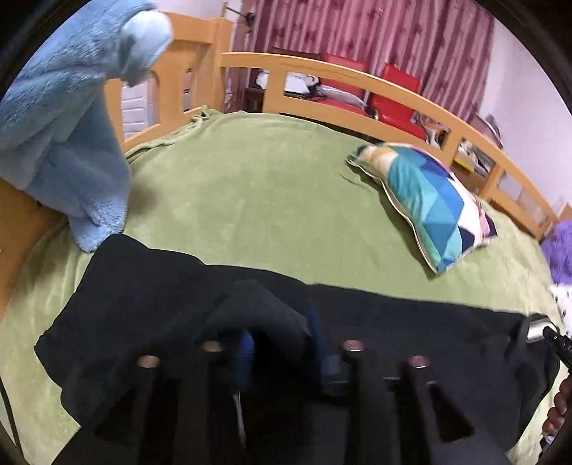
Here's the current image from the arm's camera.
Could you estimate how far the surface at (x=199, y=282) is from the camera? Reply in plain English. I'd estimate 21.9 centimeters.
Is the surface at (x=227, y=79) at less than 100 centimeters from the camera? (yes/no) yes
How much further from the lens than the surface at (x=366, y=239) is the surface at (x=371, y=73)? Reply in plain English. Roughly 92.7 centimeters.
